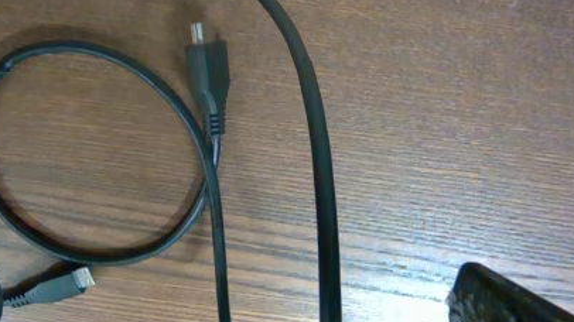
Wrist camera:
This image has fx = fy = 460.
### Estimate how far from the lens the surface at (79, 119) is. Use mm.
~211 mm

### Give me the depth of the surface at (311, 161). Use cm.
~22.7 cm

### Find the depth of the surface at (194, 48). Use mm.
~207 mm

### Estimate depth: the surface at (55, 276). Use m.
~0.227 m

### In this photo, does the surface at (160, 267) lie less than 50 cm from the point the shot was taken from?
yes

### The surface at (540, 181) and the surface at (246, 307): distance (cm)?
~15.8 cm

